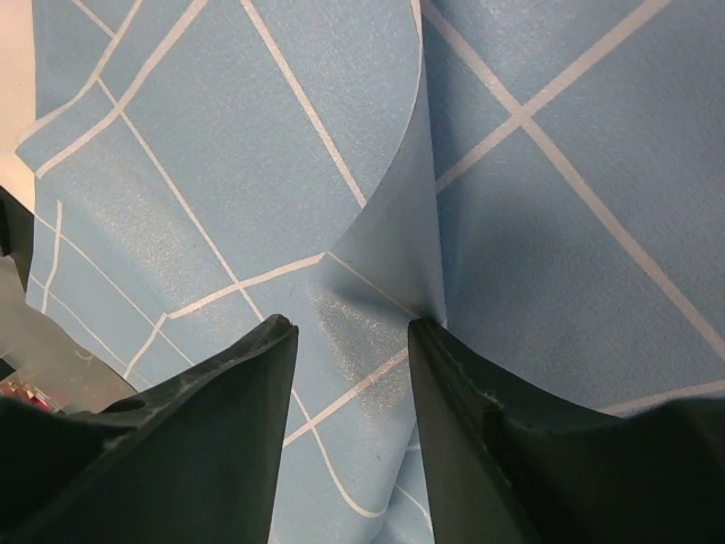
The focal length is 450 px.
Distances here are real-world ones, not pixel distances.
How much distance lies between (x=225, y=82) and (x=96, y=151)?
0.281 ft

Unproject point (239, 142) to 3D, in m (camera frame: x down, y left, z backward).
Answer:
(-0.043, 0.039, -0.147)

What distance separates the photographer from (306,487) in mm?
271

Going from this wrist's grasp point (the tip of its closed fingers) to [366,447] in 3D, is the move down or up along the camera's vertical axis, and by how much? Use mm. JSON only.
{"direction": "down", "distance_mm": 63}

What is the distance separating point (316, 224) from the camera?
0.503 ft

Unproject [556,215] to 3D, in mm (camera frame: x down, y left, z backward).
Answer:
(-15, -50, -113)

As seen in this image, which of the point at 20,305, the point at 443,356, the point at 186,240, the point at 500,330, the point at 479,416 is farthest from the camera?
the point at 20,305

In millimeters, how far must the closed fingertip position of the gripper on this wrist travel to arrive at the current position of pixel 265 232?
51

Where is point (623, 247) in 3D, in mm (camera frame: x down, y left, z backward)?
(-7, -65, -110)

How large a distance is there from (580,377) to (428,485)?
58 millimetres

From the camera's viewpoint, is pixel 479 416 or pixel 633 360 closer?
pixel 479 416

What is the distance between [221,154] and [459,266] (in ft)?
0.29

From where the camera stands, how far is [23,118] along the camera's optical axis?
0.21 metres

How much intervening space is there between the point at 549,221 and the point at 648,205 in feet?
0.07

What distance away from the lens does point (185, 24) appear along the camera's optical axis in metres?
0.13

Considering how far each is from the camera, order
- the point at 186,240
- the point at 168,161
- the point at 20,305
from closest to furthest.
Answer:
the point at 168,161 → the point at 186,240 → the point at 20,305

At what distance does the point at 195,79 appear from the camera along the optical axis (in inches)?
5.50

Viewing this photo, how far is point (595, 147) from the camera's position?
0.10 m

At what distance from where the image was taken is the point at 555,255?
0.12 m

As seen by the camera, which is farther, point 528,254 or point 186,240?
point 186,240

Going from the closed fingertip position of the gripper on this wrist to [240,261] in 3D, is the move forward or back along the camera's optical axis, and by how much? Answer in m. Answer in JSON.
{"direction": "forward", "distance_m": 0.037}

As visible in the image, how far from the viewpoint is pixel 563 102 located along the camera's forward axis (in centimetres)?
9.7

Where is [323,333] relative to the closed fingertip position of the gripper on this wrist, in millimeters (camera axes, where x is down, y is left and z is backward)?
(6, 12, -33)

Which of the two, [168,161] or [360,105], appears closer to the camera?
[360,105]

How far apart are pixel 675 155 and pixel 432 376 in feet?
0.24

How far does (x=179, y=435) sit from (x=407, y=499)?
0.666ft

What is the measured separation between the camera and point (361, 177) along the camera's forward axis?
0.13m
